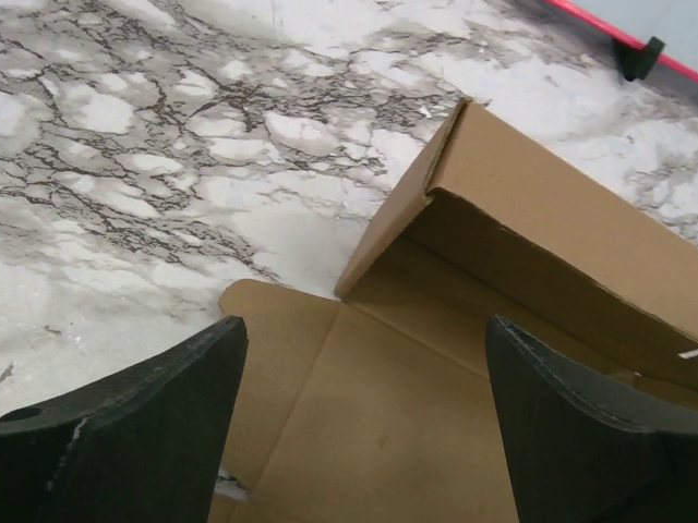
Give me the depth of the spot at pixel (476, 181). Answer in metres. 0.149 m.
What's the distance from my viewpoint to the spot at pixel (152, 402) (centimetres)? 9.2 cm.
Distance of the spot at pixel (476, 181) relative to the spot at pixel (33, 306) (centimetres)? 16.7 cm.
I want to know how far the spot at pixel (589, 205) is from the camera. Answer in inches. 6.5 in.
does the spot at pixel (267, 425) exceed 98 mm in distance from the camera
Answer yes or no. Yes.
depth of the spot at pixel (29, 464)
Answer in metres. 0.062 m.
